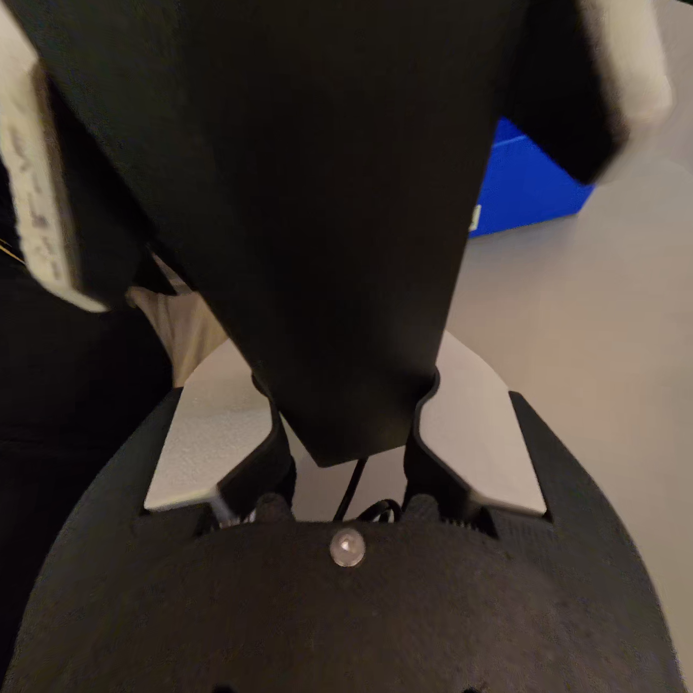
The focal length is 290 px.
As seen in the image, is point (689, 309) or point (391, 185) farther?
point (689, 309)

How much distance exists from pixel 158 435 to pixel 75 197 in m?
0.058

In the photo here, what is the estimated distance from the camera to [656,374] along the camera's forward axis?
216 millimetres

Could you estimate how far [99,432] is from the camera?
0.735 ft

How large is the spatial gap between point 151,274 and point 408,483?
0.456 metres

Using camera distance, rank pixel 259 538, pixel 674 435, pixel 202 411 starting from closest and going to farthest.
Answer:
pixel 259 538 < pixel 202 411 < pixel 674 435

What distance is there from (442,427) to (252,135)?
0.072m

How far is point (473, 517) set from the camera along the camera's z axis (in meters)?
0.063

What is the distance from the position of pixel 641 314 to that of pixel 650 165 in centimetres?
22.1

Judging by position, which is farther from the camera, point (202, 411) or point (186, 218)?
point (202, 411)

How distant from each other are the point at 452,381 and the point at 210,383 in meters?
0.075

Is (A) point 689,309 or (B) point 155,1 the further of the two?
(A) point 689,309

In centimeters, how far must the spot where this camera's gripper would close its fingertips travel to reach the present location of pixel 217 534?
10.5

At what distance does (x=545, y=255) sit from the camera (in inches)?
11.65

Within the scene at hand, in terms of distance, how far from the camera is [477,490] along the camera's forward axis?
62mm

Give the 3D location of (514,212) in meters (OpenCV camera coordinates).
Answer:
(0.174, -0.140, 0.302)

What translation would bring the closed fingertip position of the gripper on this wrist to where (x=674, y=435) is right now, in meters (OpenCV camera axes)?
(0.219, 0.069, 0.051)

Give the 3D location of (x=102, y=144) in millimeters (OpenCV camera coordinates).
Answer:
(-28, -23, 34)

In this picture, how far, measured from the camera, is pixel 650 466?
0.189 m

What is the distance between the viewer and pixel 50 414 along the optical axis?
0.650 ft

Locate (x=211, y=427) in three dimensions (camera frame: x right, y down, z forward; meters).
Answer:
(-0.035, 0.021, 0.075)

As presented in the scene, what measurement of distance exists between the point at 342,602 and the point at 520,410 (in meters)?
0.066

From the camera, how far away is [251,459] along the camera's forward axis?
67 mm

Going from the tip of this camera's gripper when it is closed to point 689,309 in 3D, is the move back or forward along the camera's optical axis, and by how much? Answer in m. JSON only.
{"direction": "forward", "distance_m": 0.093}

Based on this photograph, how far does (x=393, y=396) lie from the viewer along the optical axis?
8.8cm

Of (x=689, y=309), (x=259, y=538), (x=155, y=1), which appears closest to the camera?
(x=155, y=1)

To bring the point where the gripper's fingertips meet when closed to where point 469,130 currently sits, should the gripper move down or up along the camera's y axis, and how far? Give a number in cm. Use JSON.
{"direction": "up", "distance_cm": 2.0}
